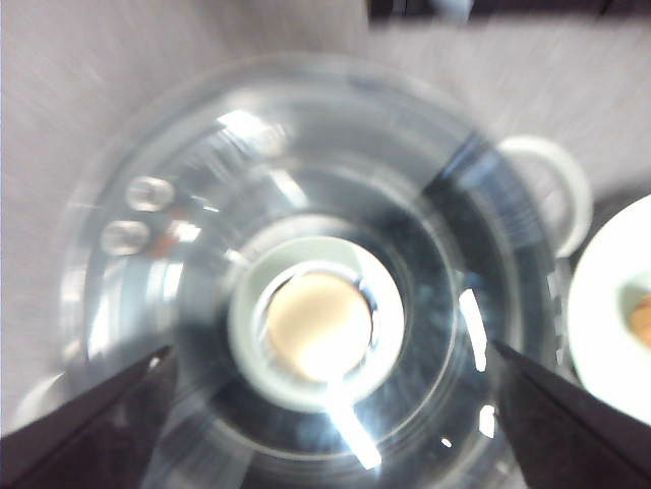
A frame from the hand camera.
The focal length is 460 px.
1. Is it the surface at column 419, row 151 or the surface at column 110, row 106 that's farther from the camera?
the surface at column 110, row 106
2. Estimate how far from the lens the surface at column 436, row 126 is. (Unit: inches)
roughly 9.1 in
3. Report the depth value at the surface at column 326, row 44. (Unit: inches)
roughly 14.8 in
